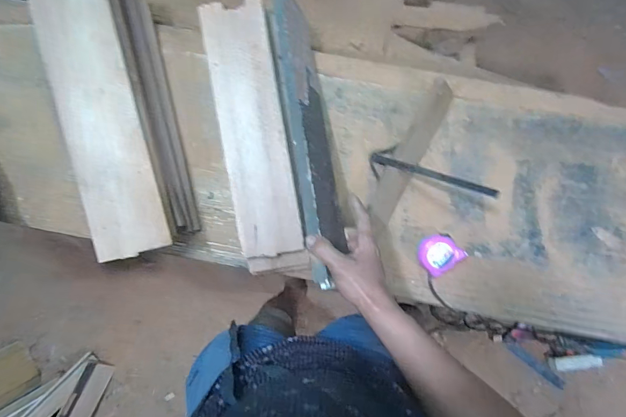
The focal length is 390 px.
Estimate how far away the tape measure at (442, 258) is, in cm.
68.7
